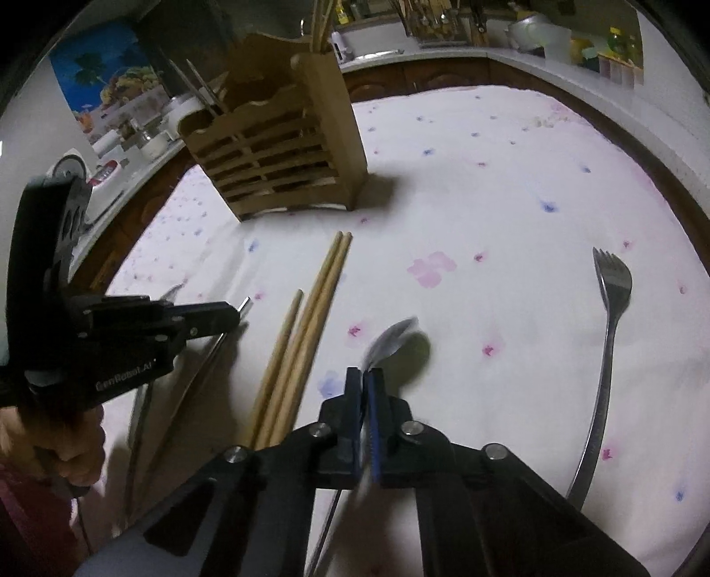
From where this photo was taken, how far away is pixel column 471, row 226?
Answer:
Around 17.4cm
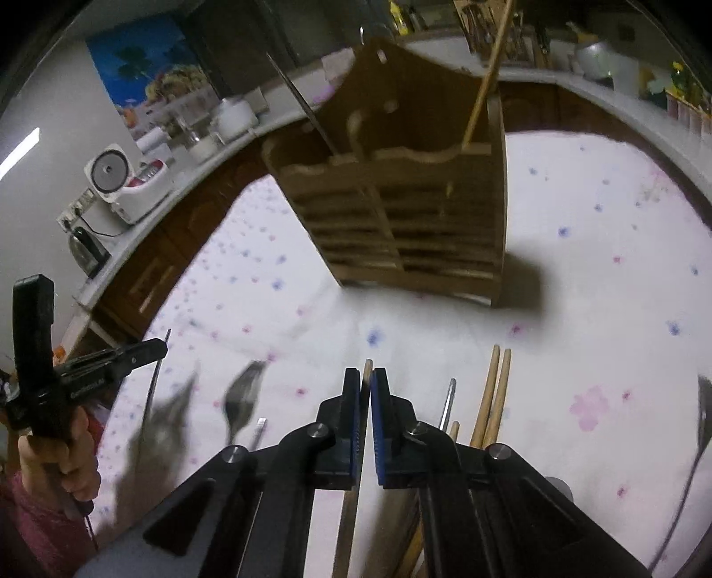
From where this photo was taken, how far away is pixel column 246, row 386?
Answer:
Around 21.0cm
